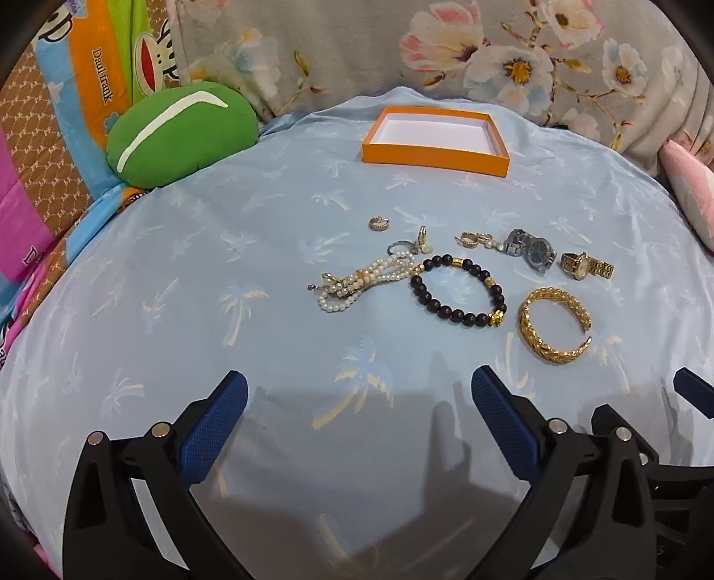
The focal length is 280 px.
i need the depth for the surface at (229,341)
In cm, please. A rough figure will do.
Approx. 16cm.

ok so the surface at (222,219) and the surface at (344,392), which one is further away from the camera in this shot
The surface at (222,219).

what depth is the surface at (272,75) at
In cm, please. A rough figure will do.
Approx. 47cm.

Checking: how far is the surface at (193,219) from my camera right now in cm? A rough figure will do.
Approx. 29cm.

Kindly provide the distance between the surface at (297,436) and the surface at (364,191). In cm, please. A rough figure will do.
Approx. 25cm.

